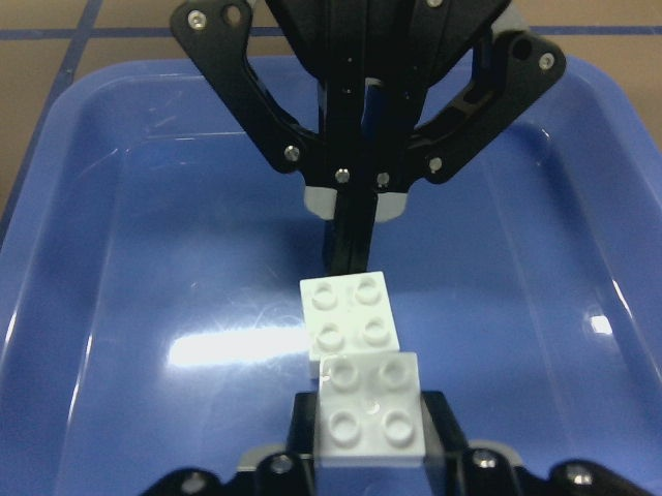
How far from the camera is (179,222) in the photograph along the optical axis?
218 mm

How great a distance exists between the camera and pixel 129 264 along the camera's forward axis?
206mm

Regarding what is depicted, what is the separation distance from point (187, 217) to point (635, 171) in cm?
19.7

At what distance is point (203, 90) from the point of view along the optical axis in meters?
0.230

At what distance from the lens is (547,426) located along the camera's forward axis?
17.3 centimetres

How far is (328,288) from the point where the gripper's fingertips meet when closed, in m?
0.049

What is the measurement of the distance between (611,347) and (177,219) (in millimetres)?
192

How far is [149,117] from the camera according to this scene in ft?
0.770

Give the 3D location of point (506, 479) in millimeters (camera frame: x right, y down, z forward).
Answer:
(36, 51, 102)

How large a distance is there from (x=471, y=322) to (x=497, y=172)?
3.35 inches

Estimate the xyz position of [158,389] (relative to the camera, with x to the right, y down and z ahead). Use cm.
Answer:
(-6.6, 5.4, 17.8)

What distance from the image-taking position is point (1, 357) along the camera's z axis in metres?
0.152

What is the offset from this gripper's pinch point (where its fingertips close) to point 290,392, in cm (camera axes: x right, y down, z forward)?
(-2.8, -0.5, 1.9)

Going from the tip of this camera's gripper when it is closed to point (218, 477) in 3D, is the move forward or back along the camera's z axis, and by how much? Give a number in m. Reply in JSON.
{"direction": "back", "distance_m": 0.056}

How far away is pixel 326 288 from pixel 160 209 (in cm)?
9.6

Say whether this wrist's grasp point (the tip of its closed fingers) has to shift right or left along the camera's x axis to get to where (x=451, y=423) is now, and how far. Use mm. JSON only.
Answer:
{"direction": "right", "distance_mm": 20}

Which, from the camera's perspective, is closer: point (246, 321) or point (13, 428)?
point (13, 428)

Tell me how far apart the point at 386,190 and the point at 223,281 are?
0.268 ft

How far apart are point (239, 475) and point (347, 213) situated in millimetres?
94

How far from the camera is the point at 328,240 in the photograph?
19.2 centimetres

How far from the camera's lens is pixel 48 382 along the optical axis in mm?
166

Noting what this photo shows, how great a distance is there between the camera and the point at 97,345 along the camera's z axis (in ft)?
0.611

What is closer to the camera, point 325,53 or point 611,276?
point 325,53

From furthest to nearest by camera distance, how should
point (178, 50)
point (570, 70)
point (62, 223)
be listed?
point (178, 50) → point (570, 70) → point (62, 223)

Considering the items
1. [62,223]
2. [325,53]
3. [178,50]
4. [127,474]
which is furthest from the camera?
[178,50]

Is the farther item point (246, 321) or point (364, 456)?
point (246, 321)

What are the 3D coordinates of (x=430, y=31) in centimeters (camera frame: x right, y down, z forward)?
(2.6, -6.0, 13.4)
